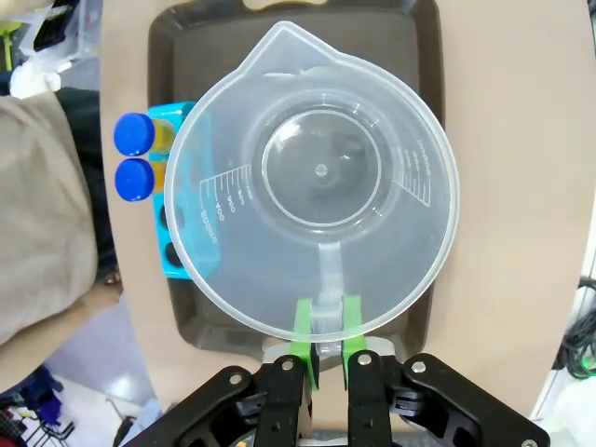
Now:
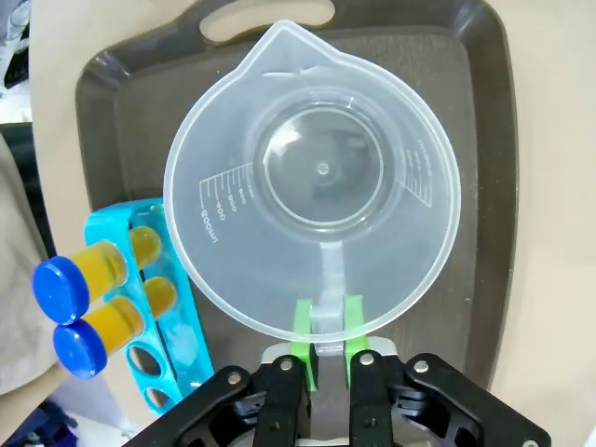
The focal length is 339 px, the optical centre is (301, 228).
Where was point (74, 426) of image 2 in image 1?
[60, 390]
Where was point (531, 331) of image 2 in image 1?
[471, 237]
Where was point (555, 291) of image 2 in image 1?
[490, 204]
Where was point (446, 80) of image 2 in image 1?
[399, 42]
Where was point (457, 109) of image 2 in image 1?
[406, 60]
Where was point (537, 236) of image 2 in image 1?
[470, 155]
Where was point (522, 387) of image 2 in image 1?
[470, 294]
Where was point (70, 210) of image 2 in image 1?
hidden
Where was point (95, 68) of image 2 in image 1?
[163, 17]
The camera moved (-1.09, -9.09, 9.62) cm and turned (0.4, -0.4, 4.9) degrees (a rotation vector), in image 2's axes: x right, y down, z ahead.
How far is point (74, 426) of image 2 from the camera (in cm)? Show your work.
Same point in image 1: (60, 390)
Lens distortion: too large to triangulate
Depth ≈ 190.3 cm
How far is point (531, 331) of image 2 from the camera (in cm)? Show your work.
Same point in image 1: (471, 237)
Lens distortion: too large to triangulate
Depth ≈ 23.0 cm
